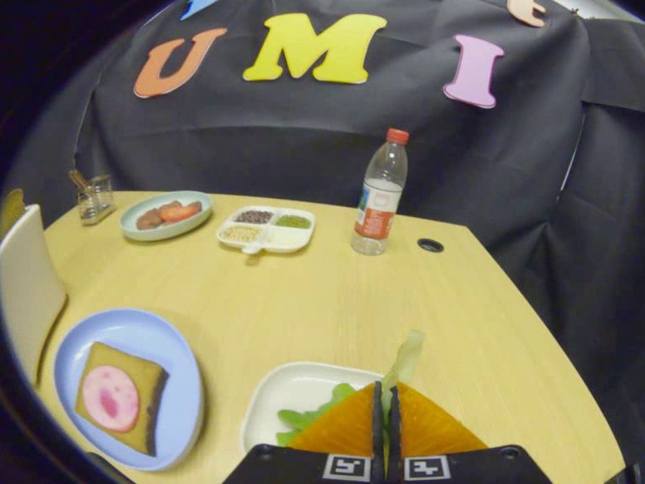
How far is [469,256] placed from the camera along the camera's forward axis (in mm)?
493

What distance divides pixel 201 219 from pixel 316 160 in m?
0.376

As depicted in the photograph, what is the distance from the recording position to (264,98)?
0.641m

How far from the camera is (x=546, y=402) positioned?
6.44 inches

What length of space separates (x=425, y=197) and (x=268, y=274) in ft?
1.903

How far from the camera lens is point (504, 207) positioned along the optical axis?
71.3cm

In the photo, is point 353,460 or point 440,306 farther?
point 440,306

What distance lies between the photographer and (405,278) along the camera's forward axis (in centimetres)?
39.9

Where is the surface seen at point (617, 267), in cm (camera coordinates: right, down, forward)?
(75.0, 5.0, 36.9)

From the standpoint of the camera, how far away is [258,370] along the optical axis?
0.755 feet

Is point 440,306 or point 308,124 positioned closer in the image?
point 440,306

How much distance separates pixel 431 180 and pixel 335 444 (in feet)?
2.595

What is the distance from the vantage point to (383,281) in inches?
15.25

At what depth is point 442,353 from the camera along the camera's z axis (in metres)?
0.255

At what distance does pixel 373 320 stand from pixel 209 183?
683 mm

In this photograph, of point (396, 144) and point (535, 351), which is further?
point (396, 144)

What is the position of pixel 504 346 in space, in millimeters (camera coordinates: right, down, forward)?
(227, 154, 259)
